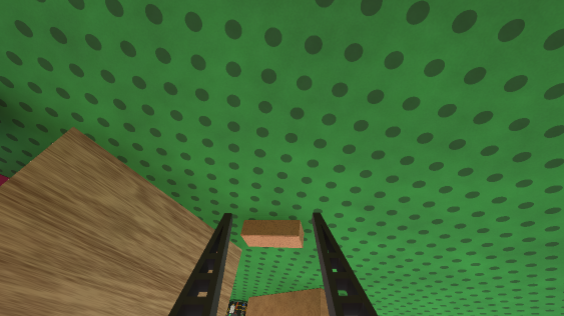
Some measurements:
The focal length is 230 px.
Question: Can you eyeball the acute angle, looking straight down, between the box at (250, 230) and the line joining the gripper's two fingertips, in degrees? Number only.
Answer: 14

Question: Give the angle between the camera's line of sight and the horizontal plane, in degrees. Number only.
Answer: 45

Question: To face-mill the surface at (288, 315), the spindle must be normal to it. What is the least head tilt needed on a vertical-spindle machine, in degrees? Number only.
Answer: 90

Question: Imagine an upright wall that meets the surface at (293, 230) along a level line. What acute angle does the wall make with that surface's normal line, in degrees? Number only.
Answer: 89

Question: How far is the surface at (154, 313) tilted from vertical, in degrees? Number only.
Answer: 0

